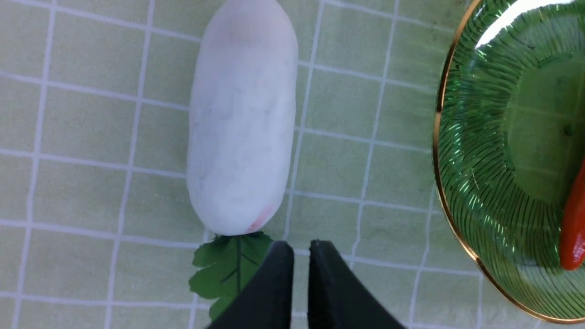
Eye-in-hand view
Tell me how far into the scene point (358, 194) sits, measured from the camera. 270 mm
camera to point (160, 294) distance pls 250 mm
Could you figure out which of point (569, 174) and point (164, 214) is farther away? point (569, 174)
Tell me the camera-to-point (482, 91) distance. 276 mm
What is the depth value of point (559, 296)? 276 mm
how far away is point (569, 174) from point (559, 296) 86 mm
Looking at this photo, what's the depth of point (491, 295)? 290 mm
